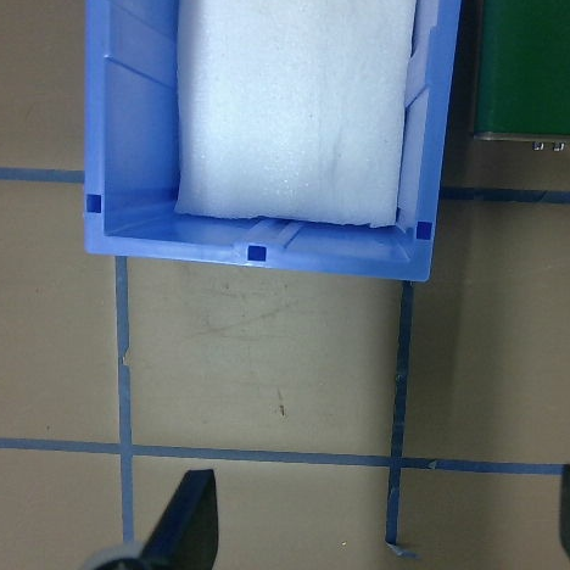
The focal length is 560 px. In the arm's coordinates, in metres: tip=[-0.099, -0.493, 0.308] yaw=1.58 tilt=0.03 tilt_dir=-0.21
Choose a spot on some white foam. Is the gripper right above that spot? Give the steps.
White foam: pixel (292, 71)
Going straight down, the gripper lands at: (361, 294)
Gap right in the picture ≈ -0.047 m
Gap up in the picture ≈ 0.170 m
Picture right, in the arm's axes = (cos(yaw), sin(yaw)) = (cos(1.58), sin(1.58)) = (-0.009, 1.000)
Picture up, in the arm's axes = (-sin(yaw), cos(yaw)) = (-1.000, -0.009)
Move = gap right × picture right + gap up × picture up = -0.047 × (-0.009, 1.000) + 0.170 × (-1.000, -0.009) = (-0.170, -0.049) m
Target = tip + move = (-0.099, -0.493) + (-0.170, -0.049) = (-0.269, -0.542) m
Length of the move = √((-0.170)² + (-0.049)²) = 0.177 m
Lined up (within 0.02 m)? 0.177 ≥ 0.02, so no
